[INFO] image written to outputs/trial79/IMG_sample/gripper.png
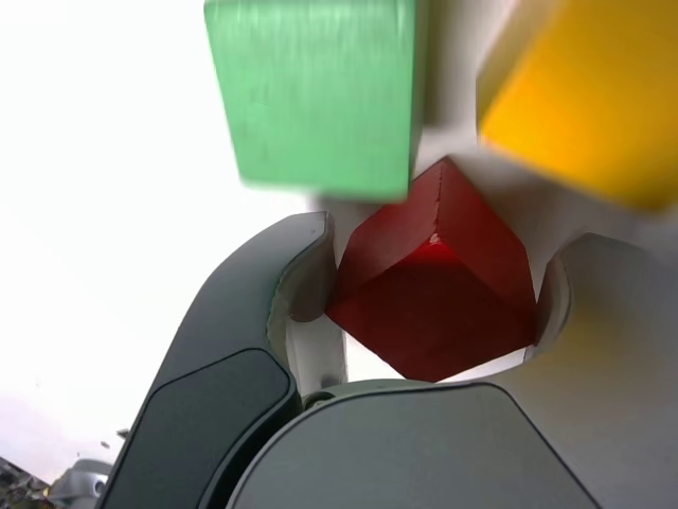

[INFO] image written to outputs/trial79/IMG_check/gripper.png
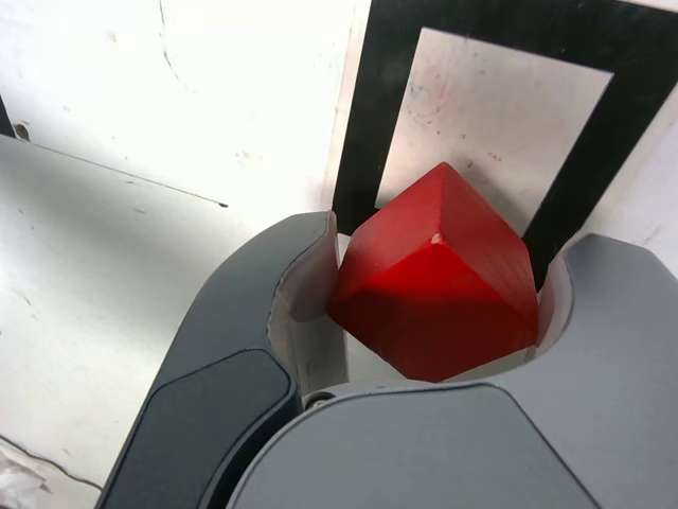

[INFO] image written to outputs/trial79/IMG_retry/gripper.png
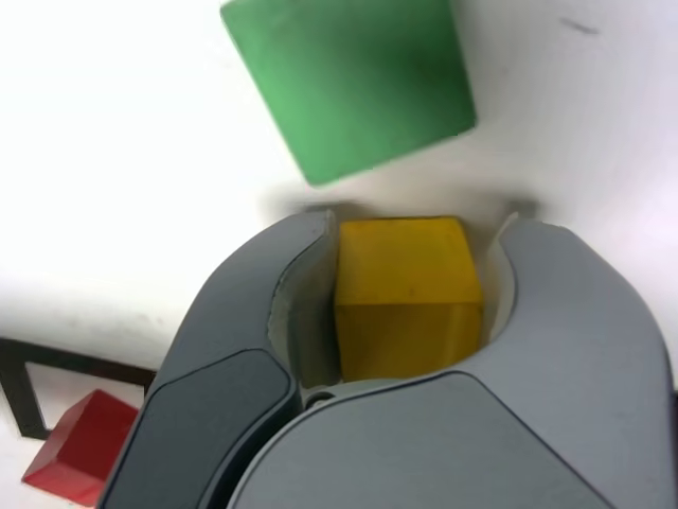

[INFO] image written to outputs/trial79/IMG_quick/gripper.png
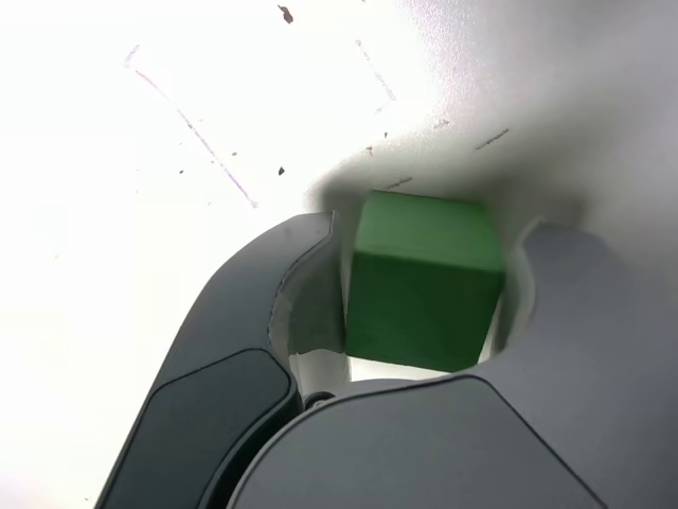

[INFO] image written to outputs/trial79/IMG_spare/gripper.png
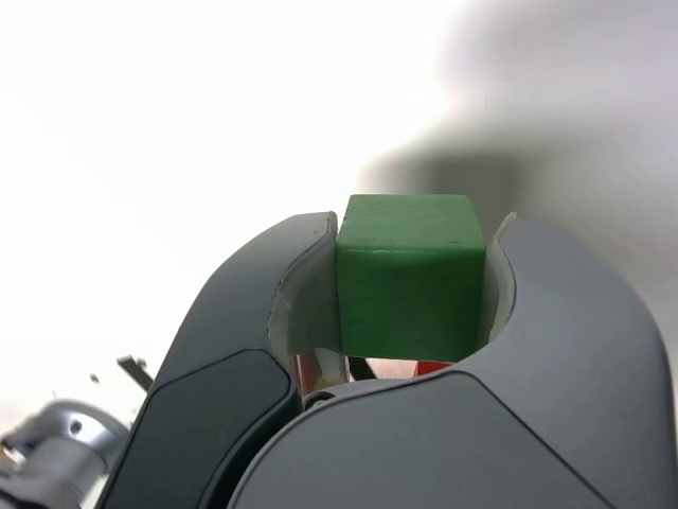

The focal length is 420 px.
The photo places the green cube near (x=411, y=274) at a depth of 10.7 centimetres.
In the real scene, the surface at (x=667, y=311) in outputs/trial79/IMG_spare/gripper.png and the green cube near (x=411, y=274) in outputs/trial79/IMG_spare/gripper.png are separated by 21.0 centimetres, point to point.
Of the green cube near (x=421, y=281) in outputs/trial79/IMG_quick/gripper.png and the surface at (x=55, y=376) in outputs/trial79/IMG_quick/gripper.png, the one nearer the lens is the green cube near (x=421, y=281) in outputs/trial79/IMG_quick/gripper.png.
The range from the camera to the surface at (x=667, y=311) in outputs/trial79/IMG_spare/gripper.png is 23.1 centimetres.
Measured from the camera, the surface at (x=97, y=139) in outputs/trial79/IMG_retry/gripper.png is 13.5 centimetres away.
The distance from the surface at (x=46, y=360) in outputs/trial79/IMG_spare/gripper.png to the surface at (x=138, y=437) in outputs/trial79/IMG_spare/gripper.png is 39.0 centimetres.
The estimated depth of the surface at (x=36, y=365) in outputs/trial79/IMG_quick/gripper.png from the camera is 23.8 centimetres.
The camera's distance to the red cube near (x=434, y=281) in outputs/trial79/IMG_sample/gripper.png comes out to 9.7 centimetres.
